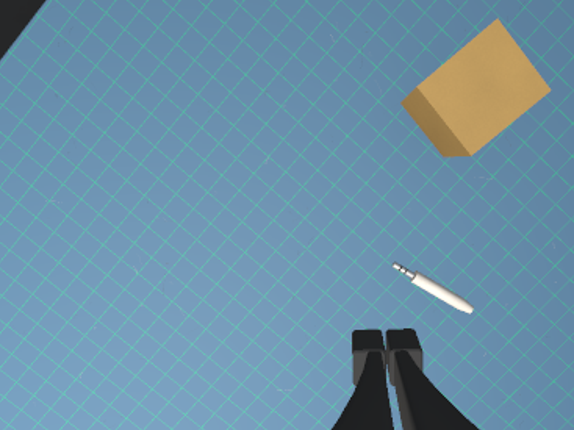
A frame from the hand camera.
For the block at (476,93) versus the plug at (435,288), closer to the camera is the block.
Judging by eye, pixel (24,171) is 0.253m from the camera.
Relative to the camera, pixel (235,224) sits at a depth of 0.240m.
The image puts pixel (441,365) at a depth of 0.233m.
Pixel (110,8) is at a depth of 0.234m.
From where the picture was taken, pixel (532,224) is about 0.215m away.
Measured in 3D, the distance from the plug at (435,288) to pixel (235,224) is 0.120m.
